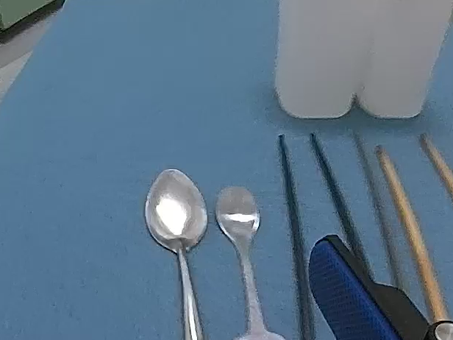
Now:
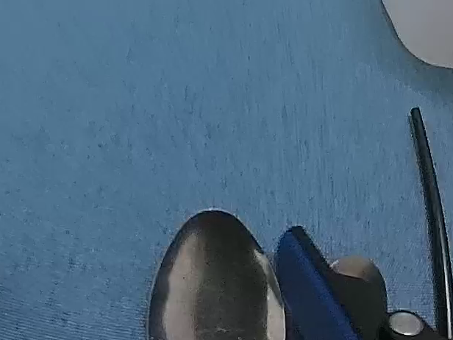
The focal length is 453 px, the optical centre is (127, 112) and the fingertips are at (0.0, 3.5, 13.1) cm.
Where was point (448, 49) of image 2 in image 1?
[311, 106]
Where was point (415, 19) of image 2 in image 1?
[290, 94]
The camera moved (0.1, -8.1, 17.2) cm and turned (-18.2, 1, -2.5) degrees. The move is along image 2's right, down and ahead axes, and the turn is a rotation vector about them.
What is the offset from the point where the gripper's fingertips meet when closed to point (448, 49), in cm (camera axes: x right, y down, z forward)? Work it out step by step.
Same point in image 1: (311, 106)
Lens distortion: too large to triangulate
Depth by eye ≈ 16.5 cm
Right of the camera ≈ 14.5 cm
Down from the camera ≈ -2.8 cm
From the fingertips = (right, down, depth) − fingertips = (14.5, -2.8, 16.5) − (0.0, 3.5, 13.1) = (14.5, -6.3, 3.4) cm
Between the fingers? no
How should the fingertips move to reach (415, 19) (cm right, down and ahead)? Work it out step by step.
Same point in image 1: (290, 94)
Lens distortion: too large to triangulate
Depth by eye ≈ 17.0 cm
Right of the camera ≈ 12.9 cm
Down from the camera ≈ -4.2 cm
From the fingertips = (right, down, depth) − fingertips = (12.9, -4.2, 17.0) − (0.0, 3.5, 13.1) = (12.9, -7.7, 3.9) cm
Between the fingers? no
